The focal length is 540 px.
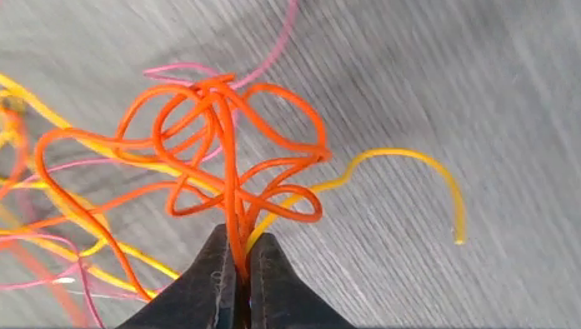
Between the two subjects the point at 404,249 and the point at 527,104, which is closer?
the point at 527,104

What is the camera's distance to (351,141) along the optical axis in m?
0.179

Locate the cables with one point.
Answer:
(216,146)

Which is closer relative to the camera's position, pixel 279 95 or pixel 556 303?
pixel 279 95

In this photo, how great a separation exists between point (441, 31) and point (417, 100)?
22mm

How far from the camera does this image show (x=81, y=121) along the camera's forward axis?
0.182m

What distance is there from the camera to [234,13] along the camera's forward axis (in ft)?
0.530

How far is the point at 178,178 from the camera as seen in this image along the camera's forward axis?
0.190m

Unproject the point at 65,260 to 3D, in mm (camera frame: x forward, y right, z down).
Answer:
(213, -92, 39)

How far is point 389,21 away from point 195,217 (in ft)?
0.315

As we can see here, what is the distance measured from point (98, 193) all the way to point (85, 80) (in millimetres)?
44

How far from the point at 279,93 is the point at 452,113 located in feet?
0.179

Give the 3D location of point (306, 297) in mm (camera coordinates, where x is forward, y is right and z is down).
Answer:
(95, 3, 23)

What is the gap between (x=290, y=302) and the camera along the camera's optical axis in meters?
0.092

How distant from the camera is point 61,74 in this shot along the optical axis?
0.174 meters

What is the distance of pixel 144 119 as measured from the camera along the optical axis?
18.0 centimetres

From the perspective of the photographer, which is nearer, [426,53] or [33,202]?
[426,53]

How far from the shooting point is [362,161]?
0.182 m
